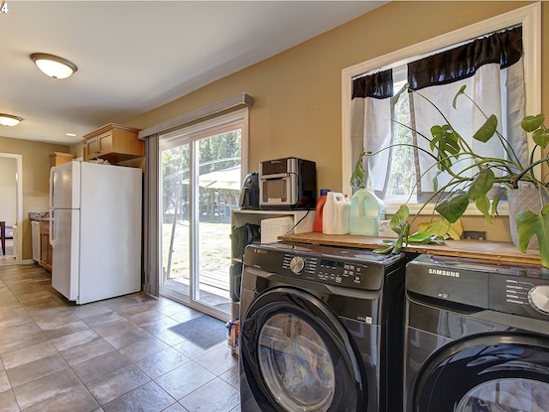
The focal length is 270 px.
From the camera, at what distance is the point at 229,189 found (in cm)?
297

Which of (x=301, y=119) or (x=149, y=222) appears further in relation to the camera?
(x=149, y=222)

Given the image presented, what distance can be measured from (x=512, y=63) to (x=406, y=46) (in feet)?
1.91

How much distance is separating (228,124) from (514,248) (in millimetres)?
2521

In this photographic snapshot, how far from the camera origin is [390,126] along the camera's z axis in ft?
5.92

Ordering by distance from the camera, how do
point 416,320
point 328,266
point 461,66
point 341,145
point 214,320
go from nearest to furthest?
1. point 416,320
2. point 328,266
3. point 461,66
4. point 341,145
5. point 214,320

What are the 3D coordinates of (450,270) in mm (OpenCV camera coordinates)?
(547, 201, 831)

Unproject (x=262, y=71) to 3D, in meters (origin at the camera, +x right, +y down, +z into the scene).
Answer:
(-0.11, -1.23, 2.50)

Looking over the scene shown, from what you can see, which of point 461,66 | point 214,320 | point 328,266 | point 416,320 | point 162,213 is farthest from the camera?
point 162,213

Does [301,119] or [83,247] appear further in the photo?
[83,247]

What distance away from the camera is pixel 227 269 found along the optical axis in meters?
3.09

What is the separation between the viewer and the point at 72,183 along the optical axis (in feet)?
10.7

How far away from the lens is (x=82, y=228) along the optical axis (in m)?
3.31

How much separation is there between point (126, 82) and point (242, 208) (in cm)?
210

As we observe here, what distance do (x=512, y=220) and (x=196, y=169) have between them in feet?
9.68

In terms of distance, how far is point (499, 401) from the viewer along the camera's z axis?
2.49 feet

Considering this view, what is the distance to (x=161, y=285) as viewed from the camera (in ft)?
12.0

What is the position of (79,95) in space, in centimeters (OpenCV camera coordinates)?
(-239, -135, 340)

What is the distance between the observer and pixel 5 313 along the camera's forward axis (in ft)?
9.82

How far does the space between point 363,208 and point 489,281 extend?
0.95 metres

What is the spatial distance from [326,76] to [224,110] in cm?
115

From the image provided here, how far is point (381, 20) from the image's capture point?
181 cm

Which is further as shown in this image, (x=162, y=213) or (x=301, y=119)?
(x=162, y=213)
